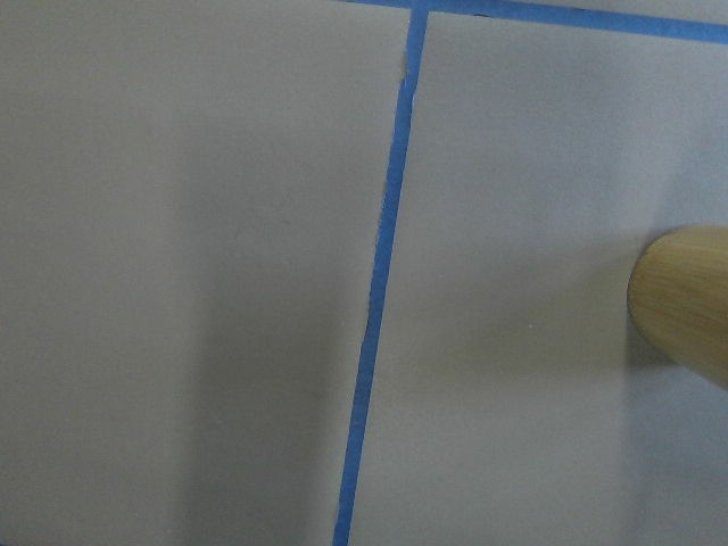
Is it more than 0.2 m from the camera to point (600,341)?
yep
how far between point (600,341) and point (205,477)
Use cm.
approx. 26.4 cm
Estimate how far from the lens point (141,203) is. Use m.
approx. 0.332 m
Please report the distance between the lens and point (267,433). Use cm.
approx. 33.9 cm
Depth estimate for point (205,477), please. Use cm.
approx. 34.6 cm
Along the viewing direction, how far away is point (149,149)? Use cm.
approx. 32.8 cm
